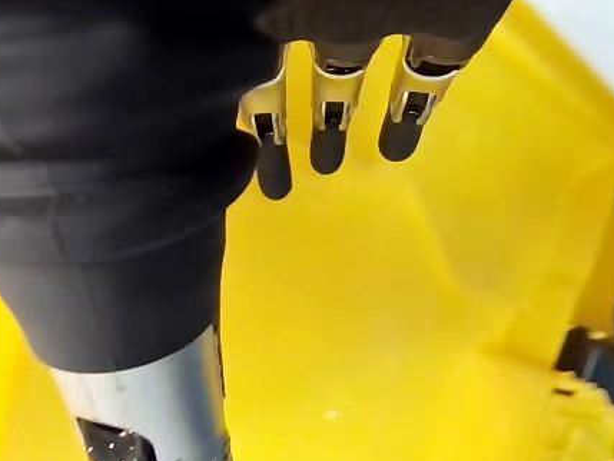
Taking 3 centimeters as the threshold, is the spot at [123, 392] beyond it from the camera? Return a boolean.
true
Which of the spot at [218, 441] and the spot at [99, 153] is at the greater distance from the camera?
spot at [218, 441]
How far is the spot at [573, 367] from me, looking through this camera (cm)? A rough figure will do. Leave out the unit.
27
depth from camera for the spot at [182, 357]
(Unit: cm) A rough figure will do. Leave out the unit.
6
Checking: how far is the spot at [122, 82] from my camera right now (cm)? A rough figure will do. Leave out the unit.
5
